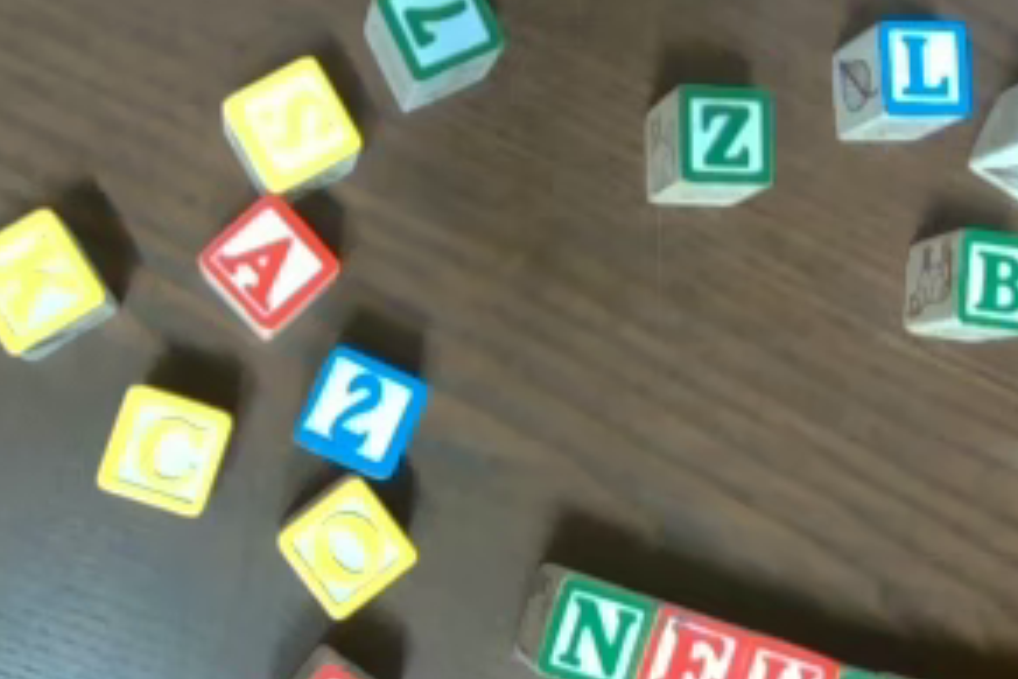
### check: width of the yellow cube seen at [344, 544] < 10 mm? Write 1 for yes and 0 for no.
0

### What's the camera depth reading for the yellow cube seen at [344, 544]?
The camera is 320 mm from the yellow cube seen at [344, 544].

